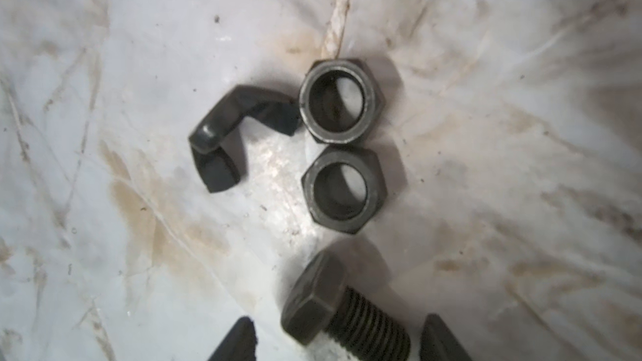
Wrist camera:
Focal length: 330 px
How far am I from the black hex-head screw at (327, 306), measured at the fingertips? Round it. Answer: Approximately 2cm
